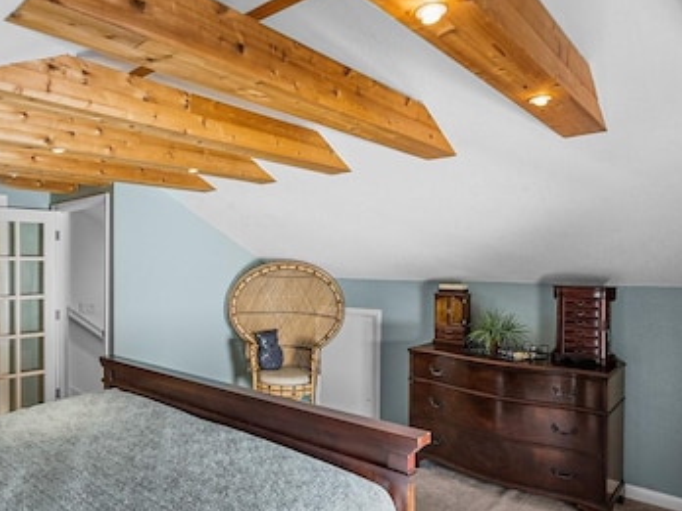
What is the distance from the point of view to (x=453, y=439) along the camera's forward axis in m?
3.61

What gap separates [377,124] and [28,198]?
10.7 feet

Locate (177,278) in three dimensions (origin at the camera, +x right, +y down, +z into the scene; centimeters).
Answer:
(-137, 20, 424)

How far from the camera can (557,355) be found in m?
3.52

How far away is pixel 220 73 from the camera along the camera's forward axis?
5.72 feet

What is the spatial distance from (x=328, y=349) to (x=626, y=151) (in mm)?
2908

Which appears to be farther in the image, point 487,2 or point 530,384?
point 530,384

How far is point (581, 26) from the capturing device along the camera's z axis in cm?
192

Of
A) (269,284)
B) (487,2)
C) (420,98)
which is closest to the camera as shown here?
(487,2)

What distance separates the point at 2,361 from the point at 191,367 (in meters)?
1.50

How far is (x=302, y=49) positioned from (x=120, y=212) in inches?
95.1

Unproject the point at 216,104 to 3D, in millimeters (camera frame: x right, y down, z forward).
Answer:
(-610, -718, 2511)

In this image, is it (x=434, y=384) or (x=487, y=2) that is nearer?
(x=487, y=2)

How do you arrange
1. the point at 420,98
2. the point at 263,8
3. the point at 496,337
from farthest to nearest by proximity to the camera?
1. the point at 496,337
2. the point at 420,98
3. the point at 263,8

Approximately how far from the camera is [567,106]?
2.05 m

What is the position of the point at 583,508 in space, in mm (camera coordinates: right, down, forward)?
(1316, 1427, 3222)

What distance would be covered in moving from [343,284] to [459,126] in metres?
2.37

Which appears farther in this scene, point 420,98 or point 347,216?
point 347,216

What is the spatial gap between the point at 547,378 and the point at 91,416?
253 centimetres

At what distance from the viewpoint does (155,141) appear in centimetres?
292

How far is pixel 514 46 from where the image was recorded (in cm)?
162

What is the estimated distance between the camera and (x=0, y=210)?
365 centimetres

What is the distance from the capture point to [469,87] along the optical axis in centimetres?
230
